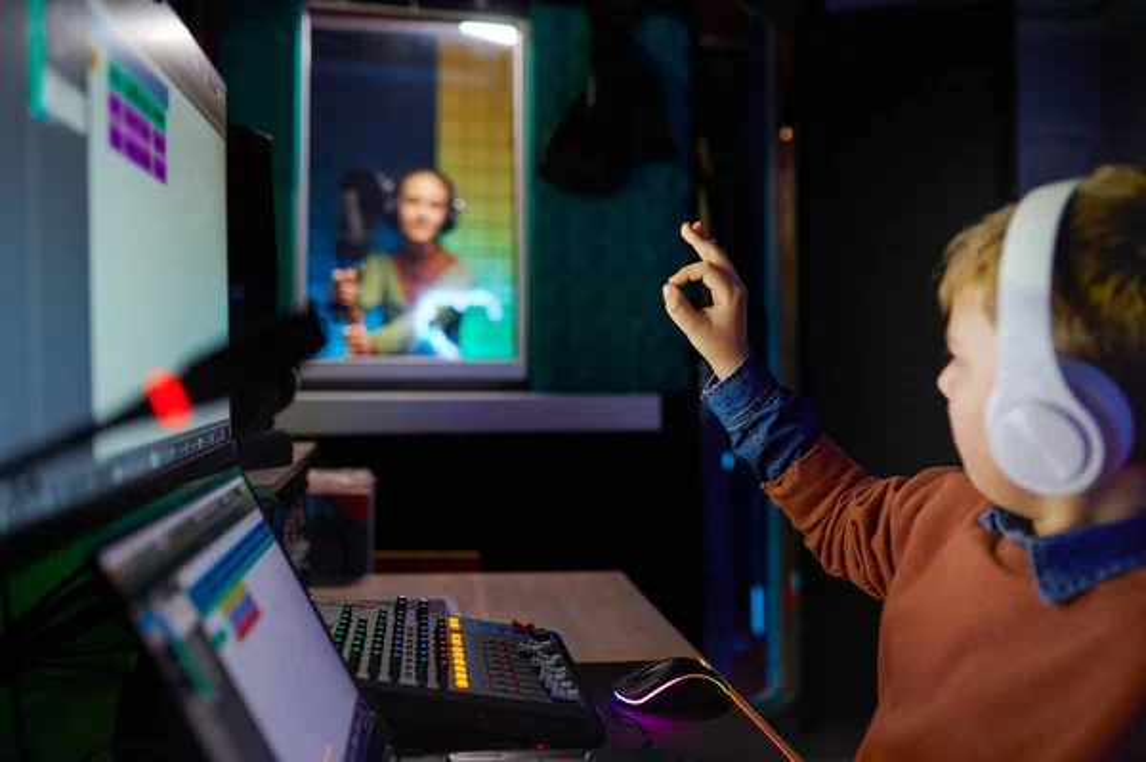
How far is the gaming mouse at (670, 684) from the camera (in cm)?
98.9
